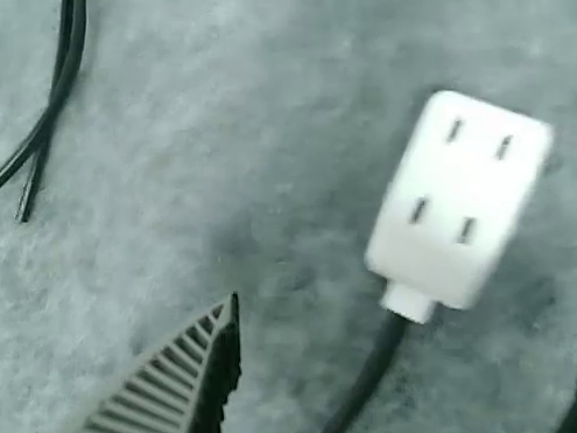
Query: The socket — real length?
Result: 5.7 centimeters
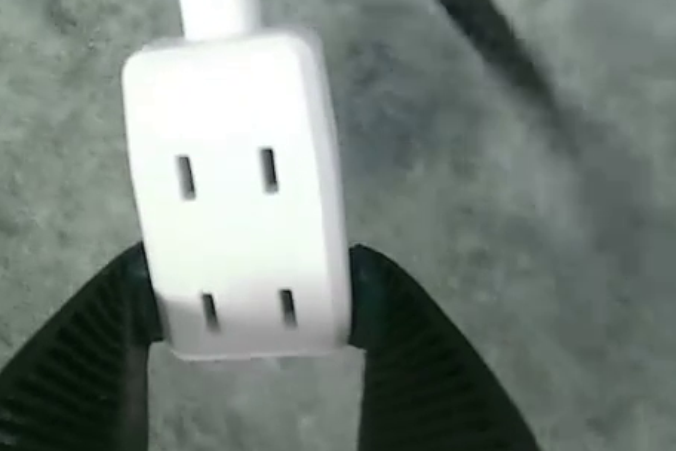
Query: The outlet socket — real length?
Result: 5.3 centimeters
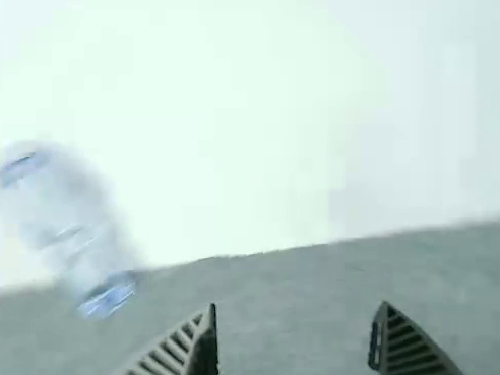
Query: The bottle — real length?
Result: 21.3 centimeters
